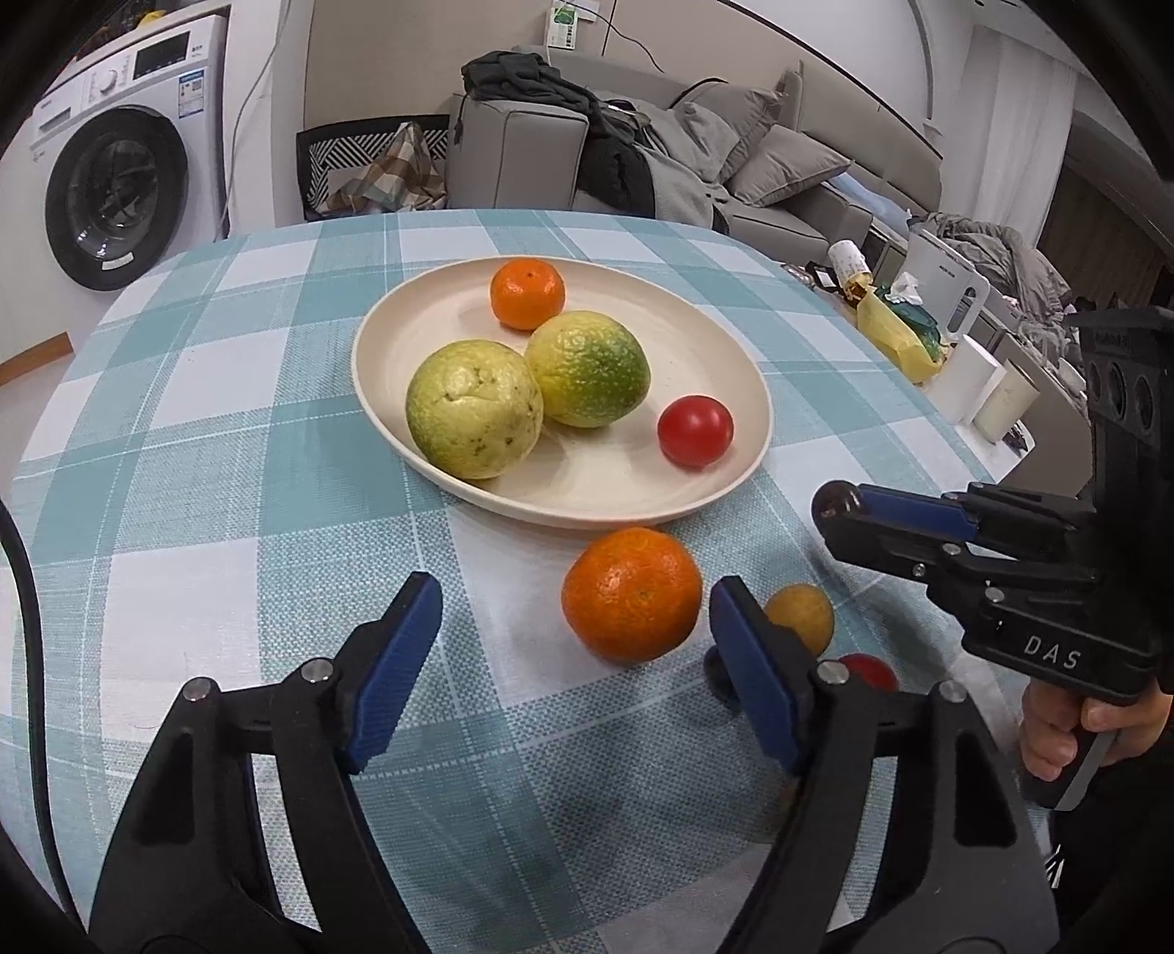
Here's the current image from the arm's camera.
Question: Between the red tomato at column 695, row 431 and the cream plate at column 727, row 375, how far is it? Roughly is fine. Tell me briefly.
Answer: It's about 73 mm.

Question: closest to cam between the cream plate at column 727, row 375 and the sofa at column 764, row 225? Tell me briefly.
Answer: The cream plate, it seems.

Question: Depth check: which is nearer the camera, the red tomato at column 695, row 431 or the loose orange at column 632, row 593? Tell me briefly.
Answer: It looks like the loose orange is nearer.

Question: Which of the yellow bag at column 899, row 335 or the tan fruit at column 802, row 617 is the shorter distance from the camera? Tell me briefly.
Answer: The tan fruit sits closer.

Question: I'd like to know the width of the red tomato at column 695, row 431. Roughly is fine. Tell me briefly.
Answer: About 34 mm, judging by the image.

